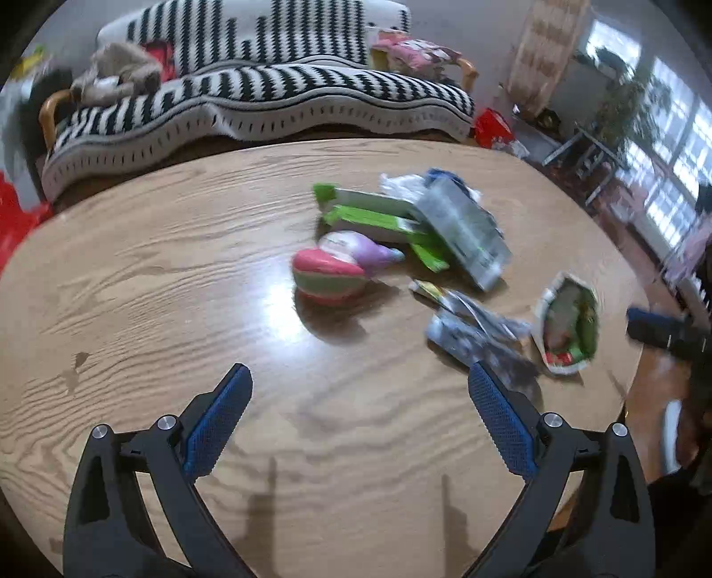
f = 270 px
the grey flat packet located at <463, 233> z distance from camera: 227 mm
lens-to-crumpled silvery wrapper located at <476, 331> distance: 192 mm
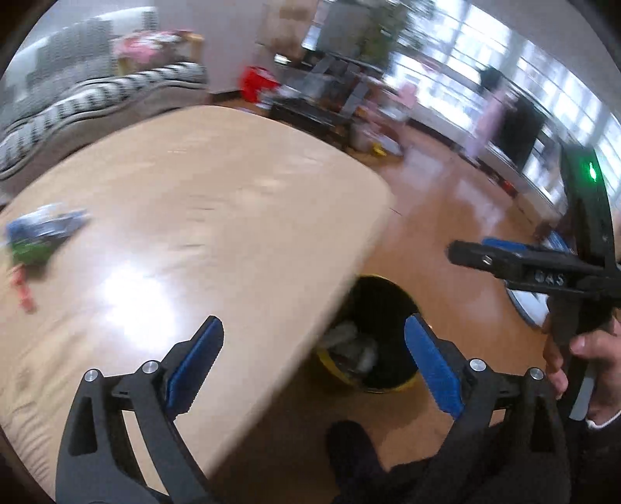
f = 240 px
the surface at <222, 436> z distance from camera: 115 mm
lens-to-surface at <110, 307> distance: 144 mm
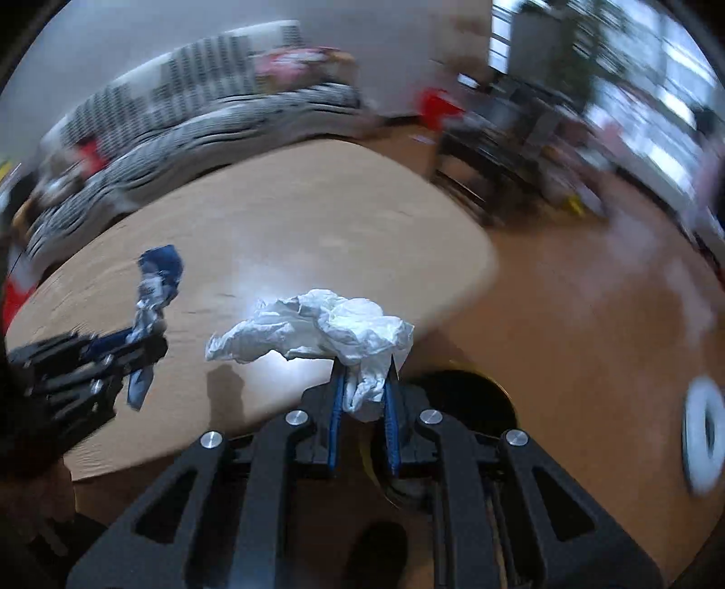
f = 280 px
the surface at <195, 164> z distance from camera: 753 mm
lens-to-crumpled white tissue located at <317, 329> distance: 115 mm
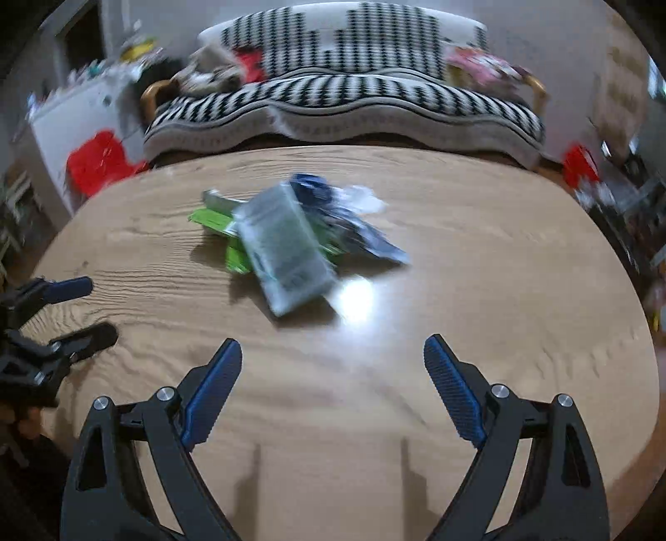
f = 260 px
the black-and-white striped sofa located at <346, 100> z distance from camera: 665 mm
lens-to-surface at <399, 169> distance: 337 mm
